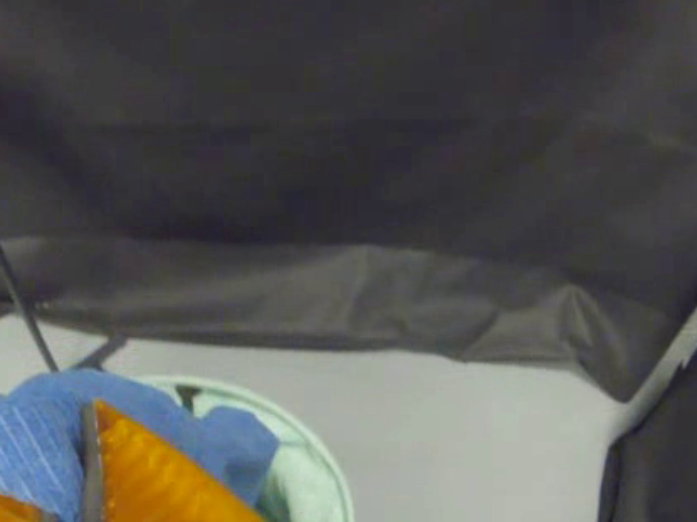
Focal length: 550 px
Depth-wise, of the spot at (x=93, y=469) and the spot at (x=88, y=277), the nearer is the spot at (x=93, y=469).
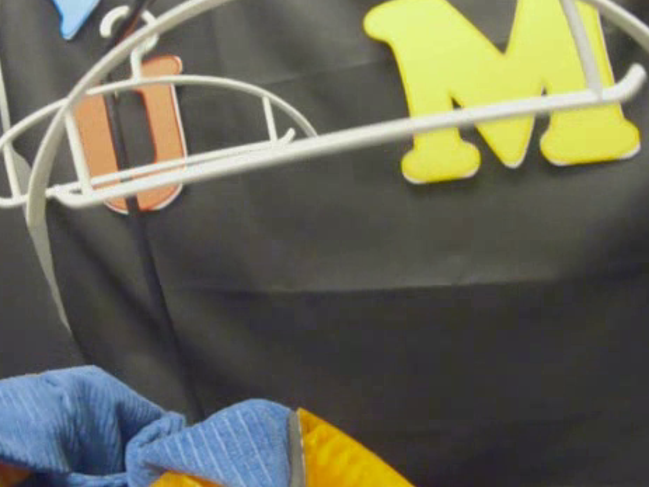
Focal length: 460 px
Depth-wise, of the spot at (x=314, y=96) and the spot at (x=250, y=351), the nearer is the spot at (x=314, y=96).
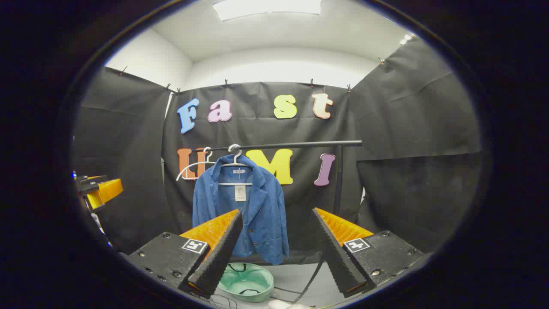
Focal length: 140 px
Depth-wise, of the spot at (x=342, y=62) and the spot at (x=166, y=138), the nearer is the spot at (x=166, y=138).
